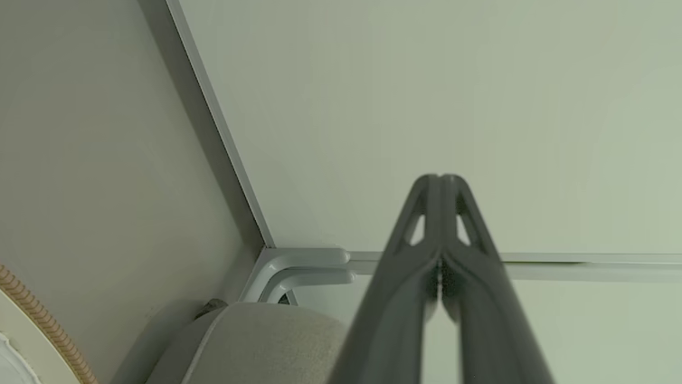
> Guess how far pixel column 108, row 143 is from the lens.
Approximately 72.0 cm.
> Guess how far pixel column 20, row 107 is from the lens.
Approximately 59.3 cm.
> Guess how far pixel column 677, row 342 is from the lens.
Approximately 86.9 cm.
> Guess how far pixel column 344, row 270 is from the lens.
Approximately 98.4 cm.
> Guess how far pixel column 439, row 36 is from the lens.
Approximately 65.5 cm.
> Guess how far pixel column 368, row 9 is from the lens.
Approximately 65.8 cm.
